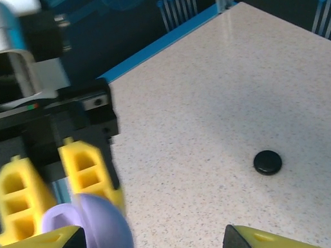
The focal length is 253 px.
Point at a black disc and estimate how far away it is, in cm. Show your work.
Pixel: (267, 162)
Endpoints: (267, 150), (267, 175)
Apparent size = 175 - 150 = 25 px
True size ~ 4.7 cm
Distance = focal length * true size / apparent size = 253 * 4.7 / 25 = 47.6 cm
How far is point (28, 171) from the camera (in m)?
0.13
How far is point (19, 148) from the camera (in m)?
0.14
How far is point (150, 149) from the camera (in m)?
0.57
